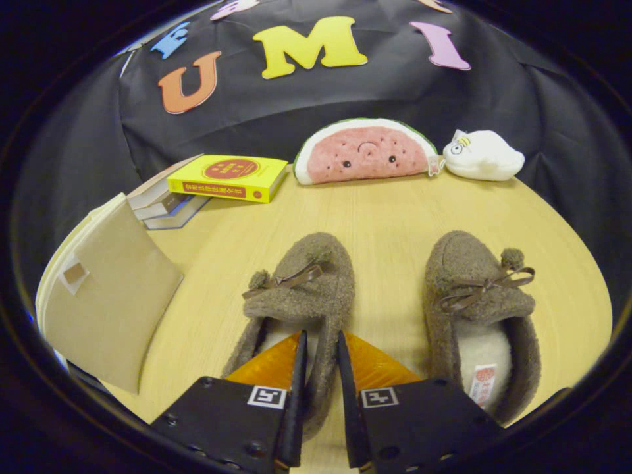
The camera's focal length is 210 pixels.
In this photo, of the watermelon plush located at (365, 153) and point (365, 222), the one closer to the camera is point (365, 222).
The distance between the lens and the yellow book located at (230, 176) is 42.0 cm.
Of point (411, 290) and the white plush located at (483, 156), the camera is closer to point (411, 290).
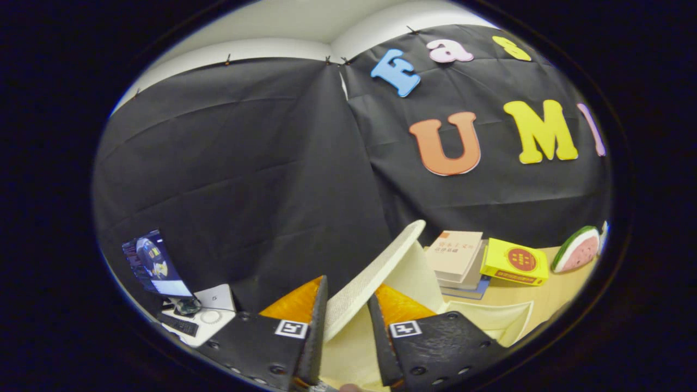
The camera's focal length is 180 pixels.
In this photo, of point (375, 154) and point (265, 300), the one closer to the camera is point (265, 300).
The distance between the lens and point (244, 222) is 65.8 cm.
